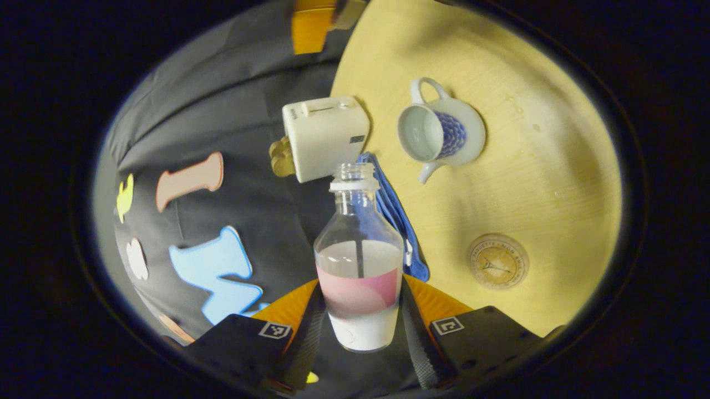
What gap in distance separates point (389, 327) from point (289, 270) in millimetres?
370

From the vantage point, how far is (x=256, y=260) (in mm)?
397

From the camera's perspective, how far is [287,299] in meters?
0.10

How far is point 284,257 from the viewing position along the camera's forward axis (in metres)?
0.42

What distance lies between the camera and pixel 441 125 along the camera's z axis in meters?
0.13

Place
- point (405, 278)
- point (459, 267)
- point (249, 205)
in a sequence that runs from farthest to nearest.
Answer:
1. point (249, 205)
2. point (459, 267)
3. point (405, 278)

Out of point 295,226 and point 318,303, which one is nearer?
point 318,303

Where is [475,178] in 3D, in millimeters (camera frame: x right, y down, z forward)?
(152, -36, 185)

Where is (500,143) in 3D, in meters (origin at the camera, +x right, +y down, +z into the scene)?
(0.158, -0.074, 0.133)

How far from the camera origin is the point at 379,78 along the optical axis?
0.24 metres

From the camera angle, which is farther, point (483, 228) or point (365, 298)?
point (483, 228)

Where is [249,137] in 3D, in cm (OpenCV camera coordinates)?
(-27.8, -19.9, 37.7)

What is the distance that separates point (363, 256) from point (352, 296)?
0.105 ft

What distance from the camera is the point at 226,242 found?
0.38m

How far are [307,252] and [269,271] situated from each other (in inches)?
4.79

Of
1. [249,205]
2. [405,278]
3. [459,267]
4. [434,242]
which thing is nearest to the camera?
[405,278]

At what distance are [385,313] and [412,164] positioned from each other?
256mm

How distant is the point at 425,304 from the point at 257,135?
50.5 cm

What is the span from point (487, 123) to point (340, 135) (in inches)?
10.05

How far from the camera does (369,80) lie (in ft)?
0.88

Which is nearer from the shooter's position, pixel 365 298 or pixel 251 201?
pixel 365 298

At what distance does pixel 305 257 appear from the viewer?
431mm

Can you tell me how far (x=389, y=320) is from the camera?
0.11m
